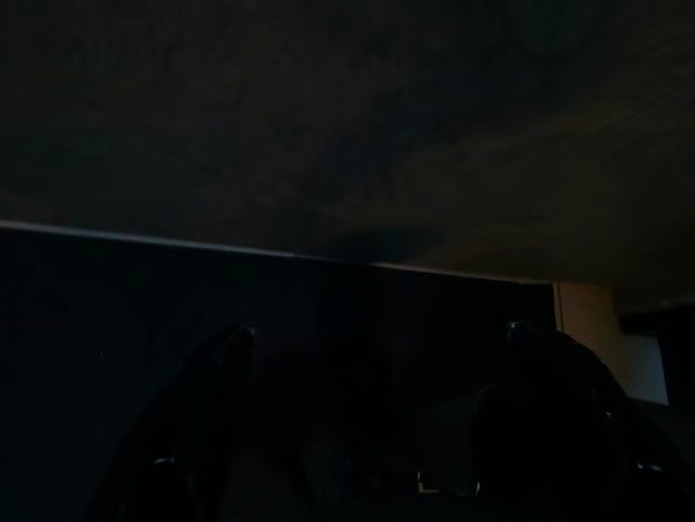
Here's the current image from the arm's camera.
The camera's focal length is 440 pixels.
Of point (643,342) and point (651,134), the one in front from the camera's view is point (651,134).
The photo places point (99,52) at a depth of 8.9 inches.
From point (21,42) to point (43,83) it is 1.4 inches.
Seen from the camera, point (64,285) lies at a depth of 21.2 inches.
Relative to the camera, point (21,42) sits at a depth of 8.7 inches.
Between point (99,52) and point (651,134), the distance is 12.9 inches.
